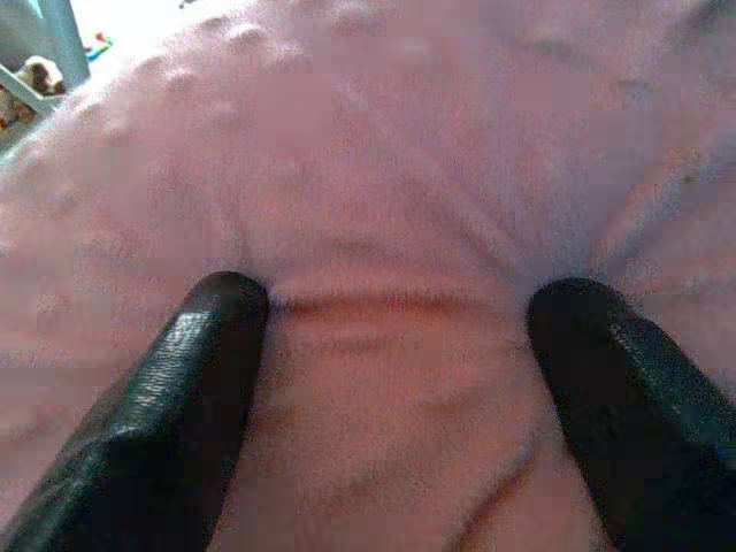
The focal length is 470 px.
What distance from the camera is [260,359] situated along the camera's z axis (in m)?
0.09

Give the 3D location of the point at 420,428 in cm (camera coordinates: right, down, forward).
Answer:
(0.9, 2.7, 8.4)

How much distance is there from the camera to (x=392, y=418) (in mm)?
85

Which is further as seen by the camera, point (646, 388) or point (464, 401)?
point (464, 401)

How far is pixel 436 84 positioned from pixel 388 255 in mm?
39

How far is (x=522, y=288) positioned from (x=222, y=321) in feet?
0.19

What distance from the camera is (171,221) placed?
4.13 inches

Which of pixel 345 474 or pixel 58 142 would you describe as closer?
pixel 345 474

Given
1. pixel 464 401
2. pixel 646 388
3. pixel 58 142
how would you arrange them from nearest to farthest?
1. pixel 646 388
2. pixel 464 401
3. pixel 58 142

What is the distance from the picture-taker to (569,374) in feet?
0.27

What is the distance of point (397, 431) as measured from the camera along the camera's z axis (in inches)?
3.31

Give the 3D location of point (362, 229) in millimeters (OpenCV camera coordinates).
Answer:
(-2, -10, 96)

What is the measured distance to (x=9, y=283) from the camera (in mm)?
110

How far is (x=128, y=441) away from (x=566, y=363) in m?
0.07

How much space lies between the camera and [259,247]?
100 mm

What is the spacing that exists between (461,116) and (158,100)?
0.07 metres

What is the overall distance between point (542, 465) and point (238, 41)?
0.382 feet

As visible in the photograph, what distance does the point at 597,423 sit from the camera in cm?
7.5

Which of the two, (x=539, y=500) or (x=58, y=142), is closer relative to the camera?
(x=539, y=500)

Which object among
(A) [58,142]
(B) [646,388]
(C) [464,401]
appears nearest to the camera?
(B) [646,388]

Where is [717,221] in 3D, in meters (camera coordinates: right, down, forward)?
(0.069, -0.011, 0.093)

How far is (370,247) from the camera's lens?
3.77 inches

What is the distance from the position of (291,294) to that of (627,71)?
85 mm
